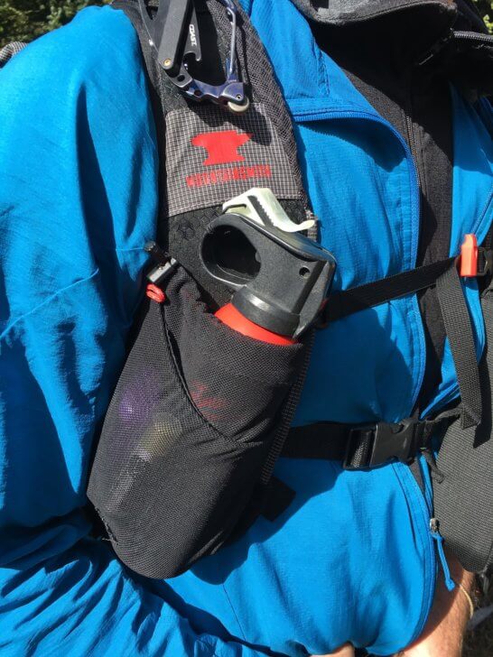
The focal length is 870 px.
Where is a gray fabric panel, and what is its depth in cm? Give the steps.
Pixel: (223, 157)
Edges: (166, 158), (287, 157)
Size in pixels = √((287 - 166)² + (158 - 157)²) = 121 px
Real size ≈ 6.8 cm
Depth = focal length · real size / size in pixels = 870 · 6.8 / 121 = 48.9 cm
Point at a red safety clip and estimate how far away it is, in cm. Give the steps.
Pixel: (469, 256)
Edges: (468, 277), (470, 233)
Size in pixels = √((470 - 468)² + (277 - 233)²) = 44 px
Real size ≈ 3.0 cm
Depth = focal length · real size / size in pixels = 870 · 3.0 / 44 = 59.3 cm
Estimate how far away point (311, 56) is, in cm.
53.5
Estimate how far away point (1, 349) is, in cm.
46.9
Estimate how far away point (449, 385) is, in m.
0.61
